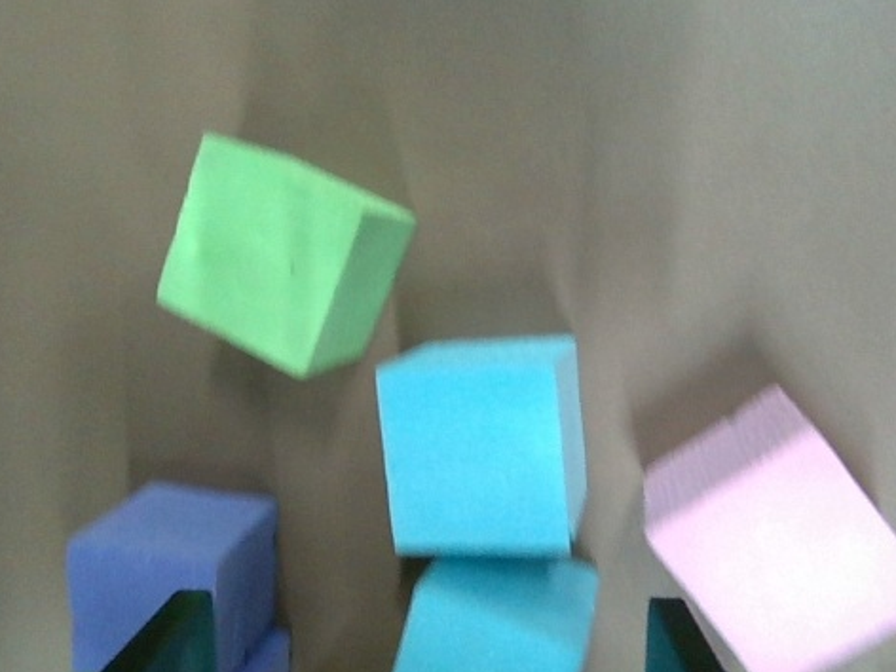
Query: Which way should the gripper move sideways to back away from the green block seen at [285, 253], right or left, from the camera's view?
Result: right
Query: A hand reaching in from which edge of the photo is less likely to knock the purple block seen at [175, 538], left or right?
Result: right
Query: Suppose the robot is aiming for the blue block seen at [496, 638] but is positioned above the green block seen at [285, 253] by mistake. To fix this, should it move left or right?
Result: right
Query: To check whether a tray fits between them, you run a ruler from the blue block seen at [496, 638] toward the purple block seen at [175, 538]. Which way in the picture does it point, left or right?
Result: left
